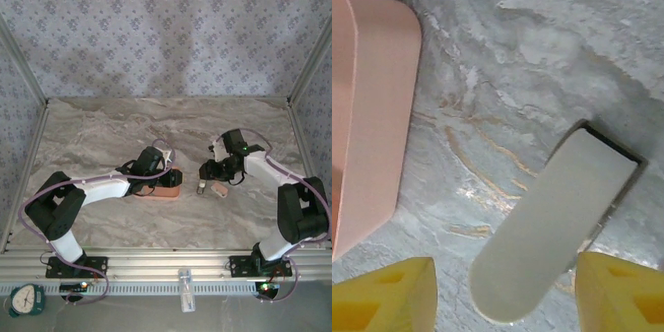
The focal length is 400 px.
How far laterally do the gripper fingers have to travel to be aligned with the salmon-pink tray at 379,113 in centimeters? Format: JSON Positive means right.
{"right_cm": -5.2}

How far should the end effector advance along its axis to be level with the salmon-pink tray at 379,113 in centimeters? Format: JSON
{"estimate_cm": 8.2}

